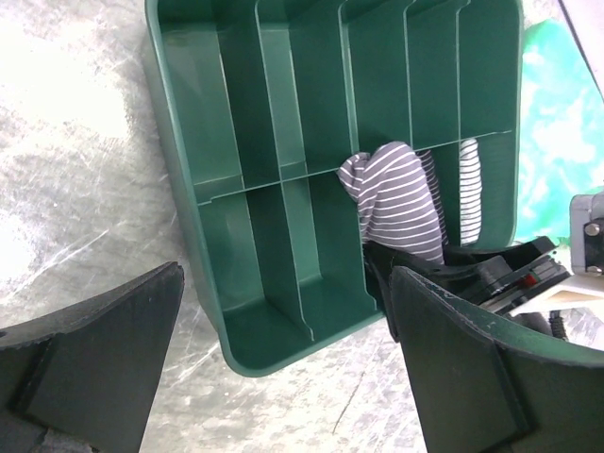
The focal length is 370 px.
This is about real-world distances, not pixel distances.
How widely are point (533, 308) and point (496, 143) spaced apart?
0.204m

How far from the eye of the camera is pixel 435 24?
1.003 ft

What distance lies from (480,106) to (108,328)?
35.8cm

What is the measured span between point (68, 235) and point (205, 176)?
10.0 centimetres

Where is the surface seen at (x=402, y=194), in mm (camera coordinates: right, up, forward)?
(71, 24, 259)

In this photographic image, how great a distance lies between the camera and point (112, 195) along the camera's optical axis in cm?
25.0

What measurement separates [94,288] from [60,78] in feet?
0.449

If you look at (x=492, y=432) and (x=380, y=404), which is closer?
(x=492, y=432)

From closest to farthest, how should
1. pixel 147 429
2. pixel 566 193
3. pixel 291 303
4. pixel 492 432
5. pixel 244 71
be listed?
pixel 492 432
pixel 244 71
pixel 291 303
pixel 147 429
pixel 566 193

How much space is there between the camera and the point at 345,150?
269 millimetres

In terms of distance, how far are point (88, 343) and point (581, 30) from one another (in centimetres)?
70.6

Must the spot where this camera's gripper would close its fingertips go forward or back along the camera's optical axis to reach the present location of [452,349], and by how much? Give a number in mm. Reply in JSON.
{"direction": "back", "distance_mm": 60}

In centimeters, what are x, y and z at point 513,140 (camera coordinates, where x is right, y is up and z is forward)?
(19.7, 8.2, 33.9)

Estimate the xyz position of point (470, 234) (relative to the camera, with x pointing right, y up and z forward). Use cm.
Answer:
(16.8, -0.6, 36.4)

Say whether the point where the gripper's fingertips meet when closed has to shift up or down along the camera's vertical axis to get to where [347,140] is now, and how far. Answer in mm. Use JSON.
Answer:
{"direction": "up", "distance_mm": 81}

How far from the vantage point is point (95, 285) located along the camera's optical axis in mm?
255

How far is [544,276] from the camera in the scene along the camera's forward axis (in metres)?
0.206

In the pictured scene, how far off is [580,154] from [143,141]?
558 millimetres

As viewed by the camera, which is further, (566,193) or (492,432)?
(566,193)

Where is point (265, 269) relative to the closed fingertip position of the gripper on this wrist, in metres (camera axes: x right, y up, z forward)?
(-0.023, -0.016, 0.155)

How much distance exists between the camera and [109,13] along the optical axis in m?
0.229

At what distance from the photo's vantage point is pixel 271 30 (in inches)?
11.21

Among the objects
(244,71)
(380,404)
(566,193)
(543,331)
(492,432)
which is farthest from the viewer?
(566,193)

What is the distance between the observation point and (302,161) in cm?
32.0

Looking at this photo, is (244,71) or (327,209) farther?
(327,209)

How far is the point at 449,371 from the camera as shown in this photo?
91mm

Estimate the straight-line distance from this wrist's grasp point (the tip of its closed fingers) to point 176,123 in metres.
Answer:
0.100
